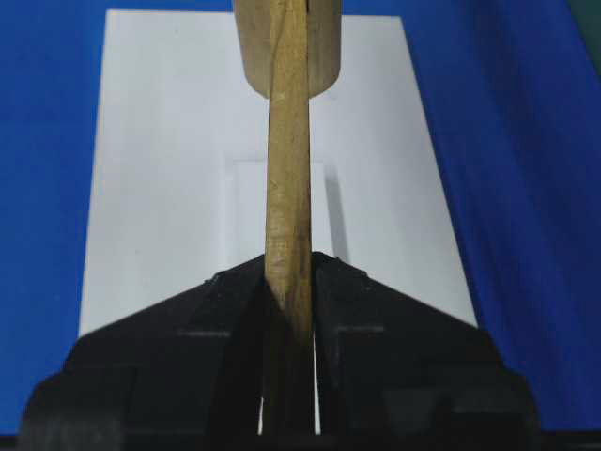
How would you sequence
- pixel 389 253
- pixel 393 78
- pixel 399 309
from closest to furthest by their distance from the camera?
1. pixel 399 309
2. pixel 389 253
3. pixel 393 78

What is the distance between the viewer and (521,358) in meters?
0.34

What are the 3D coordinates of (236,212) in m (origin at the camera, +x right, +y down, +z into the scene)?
(-0.037, -0.013, 0.376)

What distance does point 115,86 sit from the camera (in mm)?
419

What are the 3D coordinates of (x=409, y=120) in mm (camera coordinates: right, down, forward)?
(79, -80, 427)

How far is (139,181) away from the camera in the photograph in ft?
1.25

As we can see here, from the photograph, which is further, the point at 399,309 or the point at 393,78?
the point at 393,78

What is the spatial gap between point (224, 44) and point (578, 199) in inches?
10.66

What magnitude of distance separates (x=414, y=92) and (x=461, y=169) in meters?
0.07

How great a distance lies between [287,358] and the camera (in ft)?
0.42

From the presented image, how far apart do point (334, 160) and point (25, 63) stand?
22.5cm

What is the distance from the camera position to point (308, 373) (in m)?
0.13

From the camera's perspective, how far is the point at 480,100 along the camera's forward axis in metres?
0.45

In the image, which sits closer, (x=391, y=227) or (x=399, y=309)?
(x=399, y=309)

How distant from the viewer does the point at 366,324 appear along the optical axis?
0.09m

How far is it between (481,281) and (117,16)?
0.32m

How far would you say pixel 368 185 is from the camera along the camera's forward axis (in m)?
0.40

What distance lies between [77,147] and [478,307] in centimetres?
26.8

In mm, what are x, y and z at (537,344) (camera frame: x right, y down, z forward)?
(138, 63, 348)

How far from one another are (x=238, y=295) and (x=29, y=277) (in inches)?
10.74

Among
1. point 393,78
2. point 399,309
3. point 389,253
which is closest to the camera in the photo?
point 399,309

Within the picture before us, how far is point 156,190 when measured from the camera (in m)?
0.38

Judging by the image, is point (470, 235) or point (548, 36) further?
point (548, 36)
